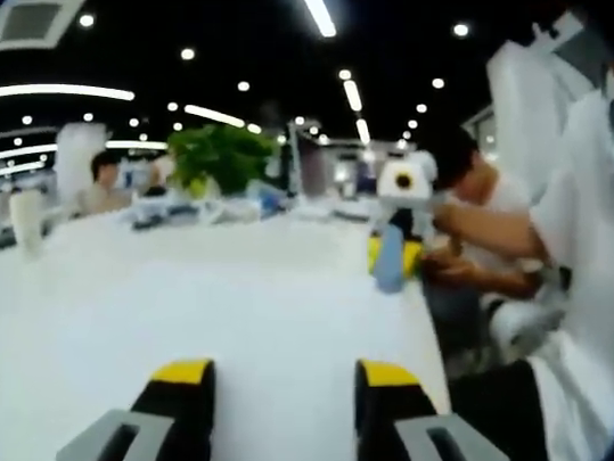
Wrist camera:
How far is it from the surface at x=141, y=117 over to the surface at x=177, y=57? In millimetres, please. A rough figure will do. Return JSON.
Answer: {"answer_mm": 2576}
How far is it from the surface at x=400, y=363 over to the surface at x=307, y=210? In millimetres, please. A rough figure will do. Return JSON.
Answer: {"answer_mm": 502}
How far is it from the surface at x=237, y=189 over to the surface at x=314, y=400? In millimetres, please. A rough figure will do. Return JSON.
Answer: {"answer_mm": 577}
What's the range from the camera to the surface at x=237, y=189? In millimetres, please. A rough figure will do. Return JSON.
Answer: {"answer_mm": 611}
How far away from the viewer does the surface at x=307, y=210 sit? In millimetres, please. A rough figure will do. Return JSON.
Answer: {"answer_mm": 605}
In this picture, how far from the camera is the surface at x=400, y=363? In millimetres, please. A rough figure will do. Return JSON.
Answer: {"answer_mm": 124}
What is the distance between the camera and the surface at x=177, y=57? In millimetres, please. A rough figure will do. Return JSON.
Answer: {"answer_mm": 2587}
Which would the camera see as farther away: the surface at x=422, y=437 or the surface at x=141, y=117? Return JSON.
Answer: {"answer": "surface at x=141, y=117"}
